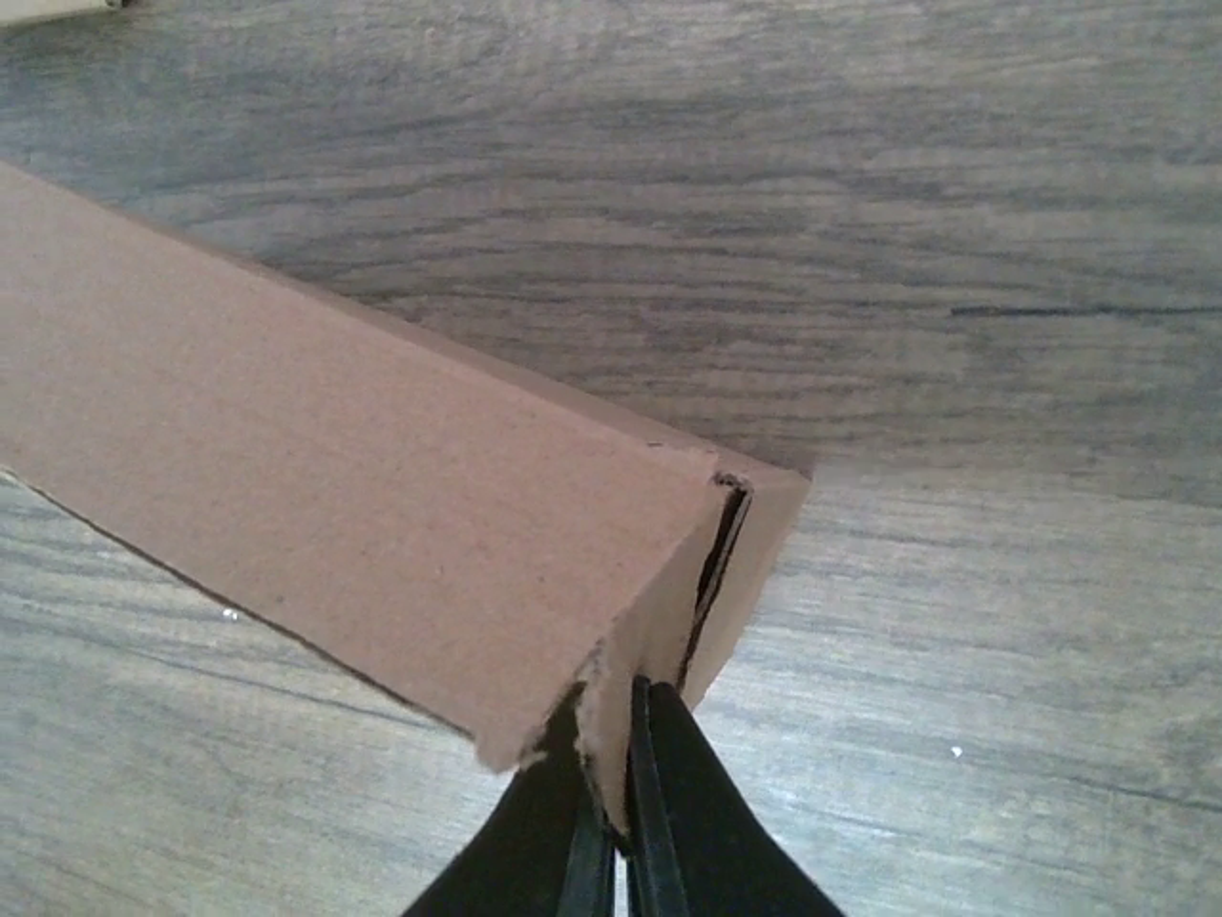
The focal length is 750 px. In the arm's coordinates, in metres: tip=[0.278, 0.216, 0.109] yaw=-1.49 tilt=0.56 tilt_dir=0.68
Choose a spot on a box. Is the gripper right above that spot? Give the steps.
Box: at (489, 539)
Going straight down, the gripper lands at: (748, 601)
Gap right in the picture ≈ -0.012 m
Gap up in the picture ≈ 0.025 m
Picture right, in the arm's axes = (cos(yaw), sin(yaw)) = (cos(-1.49), sin(-1.49)) = (0.081, -0.997)
Picture up, in the arm's axes = (-sin(yaw), cos(yaw)) = (0.997, 0.081)
Move = gap right * picture right + gap up * picture up = -0.012 * (0.081, -0.997) + 0.025 * (0.997, 0.081) = (0.024, 0.014) m
New position = tip + move = (0.278, 0.216) + (0.024, 0.014) = (0.302, 0.230) m
Length of the move = sqrt(0.024^2 + 0.014^2) = 0.028 m
Lined up (within 0.02 m)? 0.028 >= 0.02, so no
